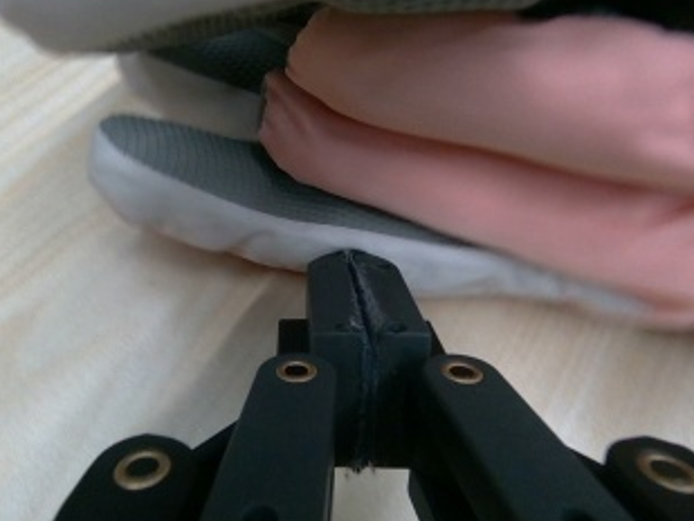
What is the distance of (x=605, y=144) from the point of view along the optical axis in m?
0.089

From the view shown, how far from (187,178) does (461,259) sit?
6.0 cm

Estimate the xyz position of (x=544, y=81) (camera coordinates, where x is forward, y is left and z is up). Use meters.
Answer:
(0.085, -0.033, 0.030)

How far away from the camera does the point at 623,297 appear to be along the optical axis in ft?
0.378

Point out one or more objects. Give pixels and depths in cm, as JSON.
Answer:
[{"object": "grey palm fabric", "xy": [279, 189], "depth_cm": 9.4}]

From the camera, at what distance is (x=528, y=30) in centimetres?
8.3

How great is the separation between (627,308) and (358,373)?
0.075 meters

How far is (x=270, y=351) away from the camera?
0.372 feet

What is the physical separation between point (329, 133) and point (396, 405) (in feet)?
0.173

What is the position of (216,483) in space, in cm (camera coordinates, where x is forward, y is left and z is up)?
(5.0, 1.4, -2.3)

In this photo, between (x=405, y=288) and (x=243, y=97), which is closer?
(x=405, y=288)

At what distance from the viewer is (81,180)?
12.6cm

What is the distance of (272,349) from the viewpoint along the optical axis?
0.114 metres

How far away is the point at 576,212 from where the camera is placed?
104 mm

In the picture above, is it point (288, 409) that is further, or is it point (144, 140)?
point (144, 140)

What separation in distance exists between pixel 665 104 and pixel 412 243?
0.157 ft

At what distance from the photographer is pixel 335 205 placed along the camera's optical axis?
0.096m
